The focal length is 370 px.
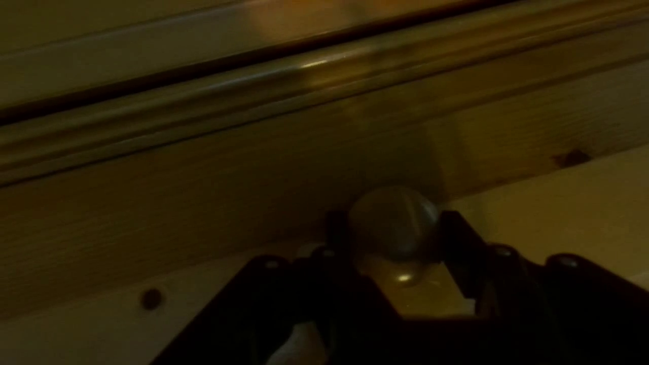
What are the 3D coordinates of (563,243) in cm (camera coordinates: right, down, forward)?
(11.1, 2.7, 17.5)

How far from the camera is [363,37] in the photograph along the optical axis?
19.4 cm

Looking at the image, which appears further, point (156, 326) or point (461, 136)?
point (461, 136)

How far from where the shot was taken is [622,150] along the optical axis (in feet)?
0.656

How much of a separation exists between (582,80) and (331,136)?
5.71 inches

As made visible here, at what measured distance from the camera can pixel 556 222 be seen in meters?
0.179

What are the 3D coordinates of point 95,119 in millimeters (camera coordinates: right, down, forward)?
(-110, -31, 177)

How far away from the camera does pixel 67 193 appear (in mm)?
182

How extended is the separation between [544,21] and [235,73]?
6.66 inches

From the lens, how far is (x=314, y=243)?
0.176 m

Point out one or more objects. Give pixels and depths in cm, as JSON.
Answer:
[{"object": "round drawer knob", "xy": [393, 216], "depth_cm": 15.9}, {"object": "wooden molding", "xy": [315, 75], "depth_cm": 18.8}]

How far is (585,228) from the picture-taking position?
0.179 metres

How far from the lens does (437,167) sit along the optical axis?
189 mm

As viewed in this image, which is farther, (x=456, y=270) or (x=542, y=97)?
(x=542, y=97)

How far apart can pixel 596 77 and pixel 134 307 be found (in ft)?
0.875

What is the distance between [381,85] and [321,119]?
3.7 centimetres

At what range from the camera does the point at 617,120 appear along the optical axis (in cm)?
20.4
